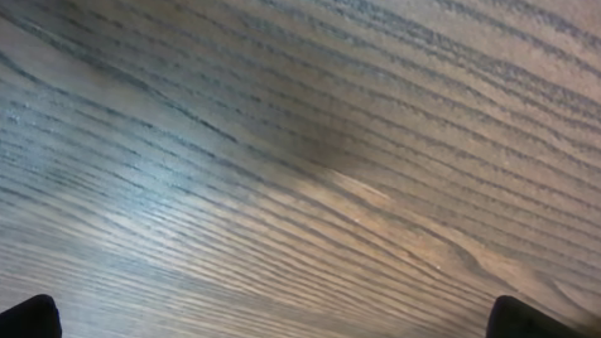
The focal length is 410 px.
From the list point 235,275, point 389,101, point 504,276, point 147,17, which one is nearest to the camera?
point 147,17

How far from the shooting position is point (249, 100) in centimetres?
12.7

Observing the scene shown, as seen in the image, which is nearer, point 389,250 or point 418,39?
point 418,39

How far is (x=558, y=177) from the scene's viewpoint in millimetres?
173

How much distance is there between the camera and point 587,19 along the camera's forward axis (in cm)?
13.3

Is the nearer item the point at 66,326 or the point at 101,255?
the point at 101,255

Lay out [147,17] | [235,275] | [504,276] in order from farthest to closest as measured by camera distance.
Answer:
[504,276] > [235,275] > [147,17]

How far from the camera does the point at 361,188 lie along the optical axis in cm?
15.7

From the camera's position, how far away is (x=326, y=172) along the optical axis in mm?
149

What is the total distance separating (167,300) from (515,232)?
0.518 ft

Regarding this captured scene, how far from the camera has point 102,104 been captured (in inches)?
4.63

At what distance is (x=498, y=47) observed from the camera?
0.434 ft

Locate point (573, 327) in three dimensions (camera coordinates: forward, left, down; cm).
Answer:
(25.5, -16.1, 9.4)

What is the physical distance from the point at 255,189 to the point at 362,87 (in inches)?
2.03

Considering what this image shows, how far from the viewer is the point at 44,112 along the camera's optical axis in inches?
4.55

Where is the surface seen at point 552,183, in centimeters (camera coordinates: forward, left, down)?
(17.5, -10.2, 0.6)

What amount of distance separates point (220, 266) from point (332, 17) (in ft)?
0.353

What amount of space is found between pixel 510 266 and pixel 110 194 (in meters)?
0.184

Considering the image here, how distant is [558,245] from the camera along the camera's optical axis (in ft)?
0.662

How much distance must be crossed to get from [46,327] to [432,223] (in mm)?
144

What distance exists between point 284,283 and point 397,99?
9.5cm

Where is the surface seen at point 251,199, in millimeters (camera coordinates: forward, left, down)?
(151, 18, 11)
